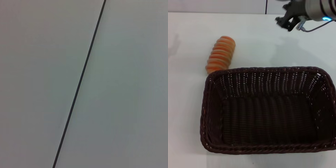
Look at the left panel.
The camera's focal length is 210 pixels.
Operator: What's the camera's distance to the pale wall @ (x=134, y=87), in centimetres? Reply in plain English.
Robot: Along the camera's viewing axis, the pale wall @ (x=134, y=87) is 42.2cm out.
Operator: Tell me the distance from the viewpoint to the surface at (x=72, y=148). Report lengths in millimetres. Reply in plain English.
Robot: The camera sees the surface at (x=72, y=148) at a depth of 385mm.
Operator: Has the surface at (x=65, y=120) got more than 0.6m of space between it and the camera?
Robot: Nope.
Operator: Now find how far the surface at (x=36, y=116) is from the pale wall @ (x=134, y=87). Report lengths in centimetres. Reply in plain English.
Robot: Measured in 3D, the distance from the pale wall @ (x=134, y=87) to the surface at (x=36, y=116) is 19.5cm.
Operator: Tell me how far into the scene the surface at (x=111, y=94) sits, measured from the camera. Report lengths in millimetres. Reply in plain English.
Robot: Along the camera's viewing axis, the surface at (x=111, y=94) is 417mm out.
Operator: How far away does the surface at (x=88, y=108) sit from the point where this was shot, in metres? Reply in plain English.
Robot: Seen from the camera, the surface at (x=88, y=108) lies at a depth of 0.408m.
